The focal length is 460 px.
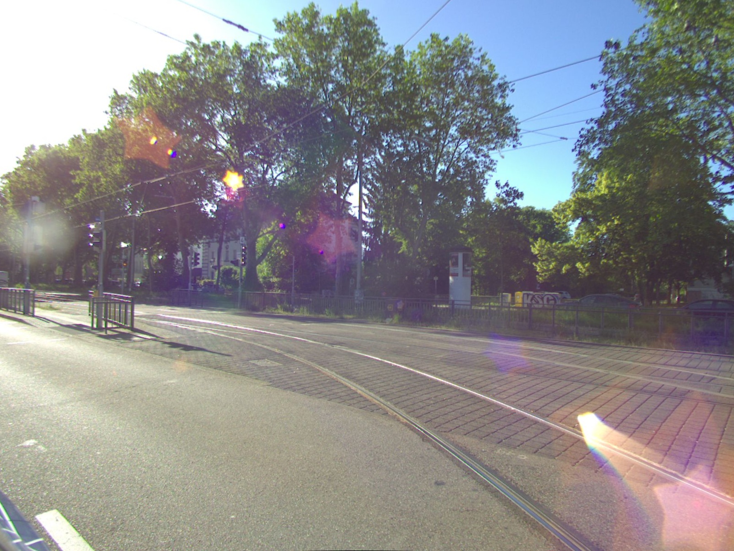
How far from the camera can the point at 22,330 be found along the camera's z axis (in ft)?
44.9

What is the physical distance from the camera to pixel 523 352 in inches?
390

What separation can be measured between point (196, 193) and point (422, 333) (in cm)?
3210

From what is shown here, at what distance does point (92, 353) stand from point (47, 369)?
5.25 ft

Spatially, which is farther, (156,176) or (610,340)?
(156,176)

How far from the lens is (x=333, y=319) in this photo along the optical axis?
18.3 m

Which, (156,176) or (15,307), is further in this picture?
(156,176)

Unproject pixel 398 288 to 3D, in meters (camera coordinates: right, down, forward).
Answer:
(2.07, 0.81, 29.66)

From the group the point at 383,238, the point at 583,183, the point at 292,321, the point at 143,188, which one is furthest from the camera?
the point at 383,238

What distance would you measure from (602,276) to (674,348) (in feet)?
88.8

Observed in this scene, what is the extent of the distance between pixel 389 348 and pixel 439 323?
20.1 ft

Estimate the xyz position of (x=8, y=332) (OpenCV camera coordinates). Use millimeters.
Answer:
(-10251, 1588, 12931)

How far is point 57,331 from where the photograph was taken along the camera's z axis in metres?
13.0

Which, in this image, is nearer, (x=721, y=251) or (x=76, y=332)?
(x=76, y=332)

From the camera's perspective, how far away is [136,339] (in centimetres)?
1136

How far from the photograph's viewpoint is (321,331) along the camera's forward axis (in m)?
13.7

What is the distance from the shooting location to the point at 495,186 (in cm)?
2678

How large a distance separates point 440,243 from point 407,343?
39.4 metres

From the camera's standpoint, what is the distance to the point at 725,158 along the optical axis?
70.6ft

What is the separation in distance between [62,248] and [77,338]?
7058cm

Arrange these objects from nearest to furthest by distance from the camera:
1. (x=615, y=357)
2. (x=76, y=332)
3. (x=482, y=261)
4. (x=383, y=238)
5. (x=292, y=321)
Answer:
(x=615, y=357) → (x=76, y=332) → (x=292, y=321) → (x=482, y=261) → (x=383, y=238)

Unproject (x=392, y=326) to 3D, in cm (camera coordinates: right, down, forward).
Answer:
(90, 173, 1621)

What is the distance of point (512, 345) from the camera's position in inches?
451
